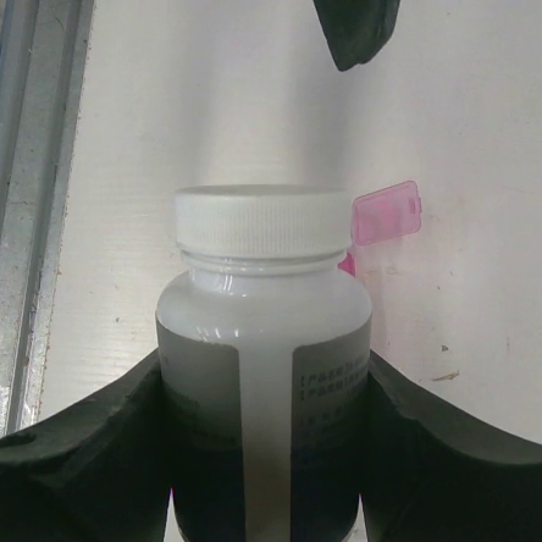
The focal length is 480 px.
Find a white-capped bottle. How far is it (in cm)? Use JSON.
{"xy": [263, 366], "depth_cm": 9.2}
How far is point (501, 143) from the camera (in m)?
0.291
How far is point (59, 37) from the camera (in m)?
0.317
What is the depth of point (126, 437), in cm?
8.7
